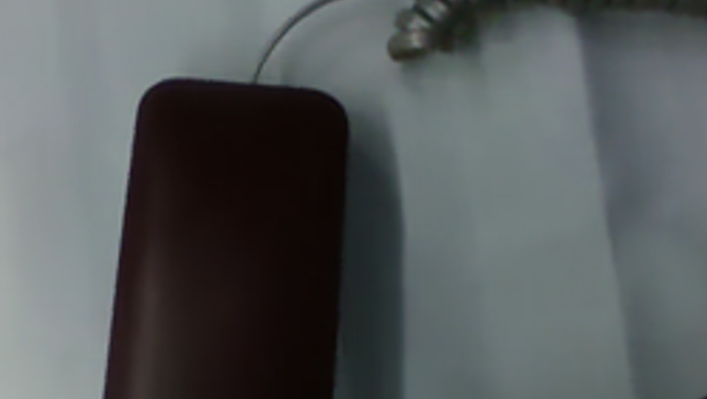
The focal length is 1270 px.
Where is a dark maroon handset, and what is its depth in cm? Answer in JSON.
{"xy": [219, 394], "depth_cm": 25.8}
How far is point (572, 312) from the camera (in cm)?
28.6
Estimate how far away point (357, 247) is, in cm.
29.1
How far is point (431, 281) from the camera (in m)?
0.289
